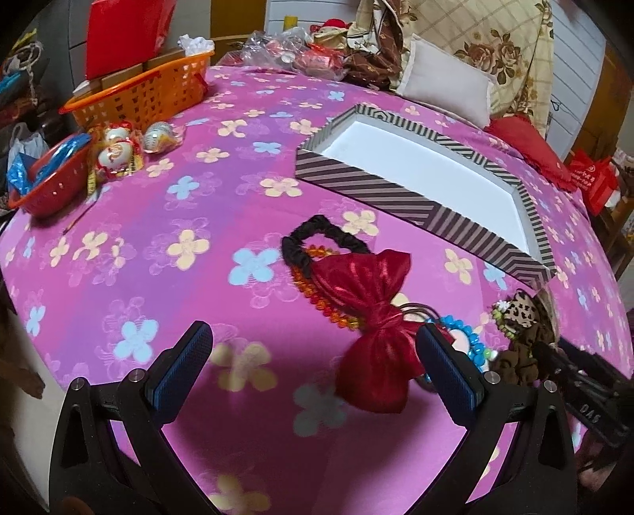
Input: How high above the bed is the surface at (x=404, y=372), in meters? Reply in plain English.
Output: Its height is 0.018 m.
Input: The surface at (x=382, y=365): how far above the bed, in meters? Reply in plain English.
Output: Its height is 0.017 m.
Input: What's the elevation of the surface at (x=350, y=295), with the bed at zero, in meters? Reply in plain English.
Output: It's 0.019 m up.
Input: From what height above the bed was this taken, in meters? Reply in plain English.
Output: It's 0.155 m up.
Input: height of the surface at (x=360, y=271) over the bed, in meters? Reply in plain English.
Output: Its height is 0.030 m.
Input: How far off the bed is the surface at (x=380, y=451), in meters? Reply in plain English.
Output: It's 0.000 m up.
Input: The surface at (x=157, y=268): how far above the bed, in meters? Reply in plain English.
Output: Its height is 0.000 m.
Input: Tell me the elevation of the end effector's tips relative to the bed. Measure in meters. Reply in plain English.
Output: The tips are 0.030 m up.
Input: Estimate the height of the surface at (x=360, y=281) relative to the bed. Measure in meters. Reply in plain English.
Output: It's 0.028 m up.
